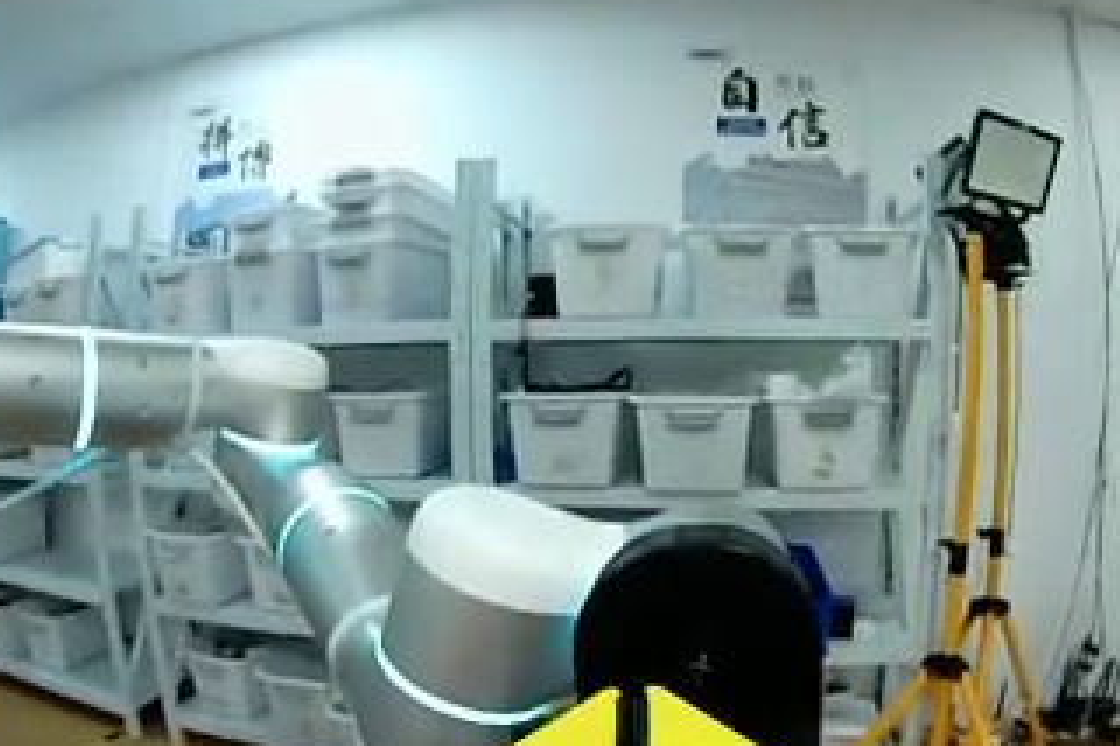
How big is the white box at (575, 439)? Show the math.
Actual span ≈ 25.6 cm
Endpoints: (512, 439), (617, 439)
Span in pixels = 617 - 512 = 105 px
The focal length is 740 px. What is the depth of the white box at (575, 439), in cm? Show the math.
Distance from the camera = focal length × actual span / span in pixels = 740 × 25.6 / 105 = 180.4 cm
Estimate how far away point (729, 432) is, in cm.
170.6
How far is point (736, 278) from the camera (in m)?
1.795
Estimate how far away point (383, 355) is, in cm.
227.7
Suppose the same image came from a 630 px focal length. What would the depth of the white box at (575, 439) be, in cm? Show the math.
Distance from the camera = focal length × actual span / span in pixels = 630 × 25.6 / 105 = 153.6 cm
